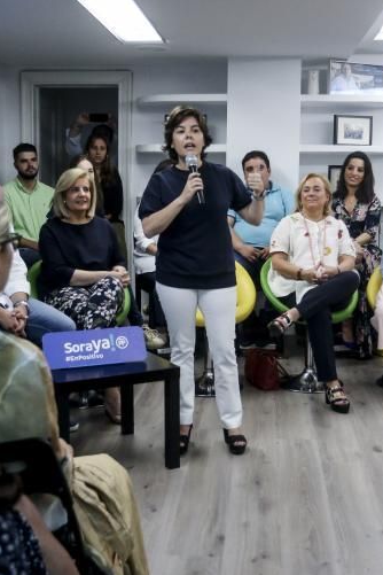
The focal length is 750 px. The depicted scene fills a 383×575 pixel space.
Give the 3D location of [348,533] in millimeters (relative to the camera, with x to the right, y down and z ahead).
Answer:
(549, 861, 2593)

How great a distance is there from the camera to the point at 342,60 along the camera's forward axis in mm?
6294

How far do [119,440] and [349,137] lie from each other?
3.90m

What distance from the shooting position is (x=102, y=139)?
6.20 meters

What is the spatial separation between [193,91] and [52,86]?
1313 millimetres

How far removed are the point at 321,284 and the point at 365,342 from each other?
1.25 meters

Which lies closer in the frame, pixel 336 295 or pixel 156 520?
pixel 156 520

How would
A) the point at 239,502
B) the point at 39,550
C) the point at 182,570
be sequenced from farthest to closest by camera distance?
the point at 239,502, the point at 182,570, the point at 39,550

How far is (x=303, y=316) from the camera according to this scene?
4.37 m

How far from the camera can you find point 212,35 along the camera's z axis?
538 centimetres

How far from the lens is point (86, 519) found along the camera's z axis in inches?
64.2

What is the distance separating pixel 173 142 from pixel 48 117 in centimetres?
553

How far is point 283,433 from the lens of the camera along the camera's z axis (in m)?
3.76

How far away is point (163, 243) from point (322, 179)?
1.61 meters

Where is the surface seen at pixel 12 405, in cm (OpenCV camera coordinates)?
(-34, 22, 141)

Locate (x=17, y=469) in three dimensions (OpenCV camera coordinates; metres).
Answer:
(-0.33, 0.35, 1.42)

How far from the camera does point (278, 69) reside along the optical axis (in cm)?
620

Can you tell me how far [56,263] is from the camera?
4055 mm

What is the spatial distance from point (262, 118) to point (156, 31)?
131 cm

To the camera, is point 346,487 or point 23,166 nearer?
point 346,487

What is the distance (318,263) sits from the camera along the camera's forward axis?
453cm

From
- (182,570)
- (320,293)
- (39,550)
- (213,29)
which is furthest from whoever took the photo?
(213,29)

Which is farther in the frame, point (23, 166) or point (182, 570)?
point (23, 166)
